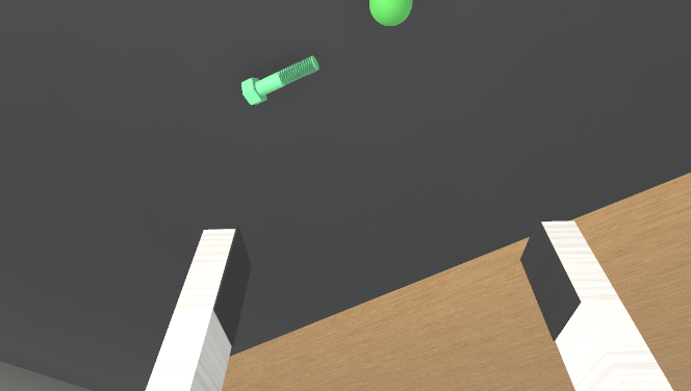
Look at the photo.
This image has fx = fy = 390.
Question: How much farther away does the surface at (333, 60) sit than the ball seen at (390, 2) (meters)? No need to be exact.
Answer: 0.06

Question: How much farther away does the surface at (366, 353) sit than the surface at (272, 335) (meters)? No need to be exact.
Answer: 1.61

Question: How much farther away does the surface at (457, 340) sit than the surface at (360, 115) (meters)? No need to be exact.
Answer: 1.78

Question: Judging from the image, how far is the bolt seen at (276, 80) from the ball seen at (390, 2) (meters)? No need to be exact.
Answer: 0.10

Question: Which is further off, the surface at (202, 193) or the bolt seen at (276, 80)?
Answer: surface at (202, 193)

